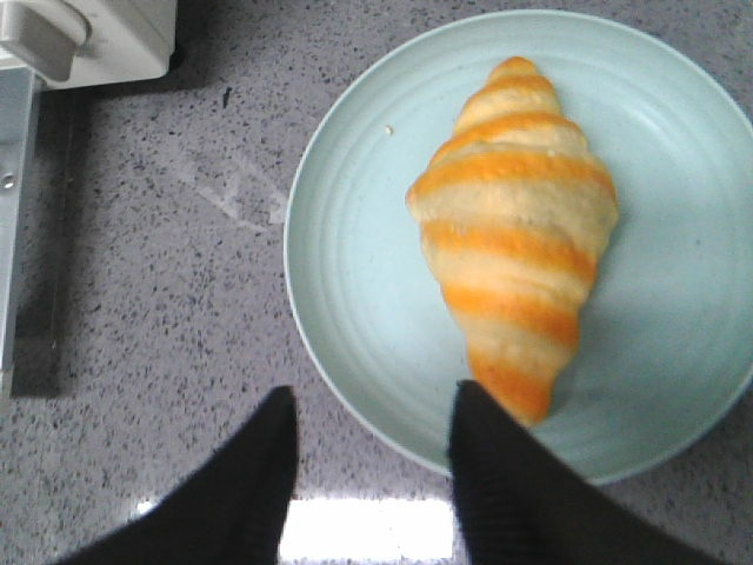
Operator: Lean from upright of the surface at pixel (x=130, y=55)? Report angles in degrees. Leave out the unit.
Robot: 3
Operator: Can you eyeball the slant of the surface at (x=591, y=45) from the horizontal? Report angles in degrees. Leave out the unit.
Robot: 57
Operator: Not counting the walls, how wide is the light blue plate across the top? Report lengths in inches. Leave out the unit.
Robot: 8
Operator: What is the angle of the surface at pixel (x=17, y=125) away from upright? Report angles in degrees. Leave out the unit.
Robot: 88
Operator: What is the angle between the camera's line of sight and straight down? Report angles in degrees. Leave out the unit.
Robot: 16
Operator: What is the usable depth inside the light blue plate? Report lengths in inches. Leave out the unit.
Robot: 1
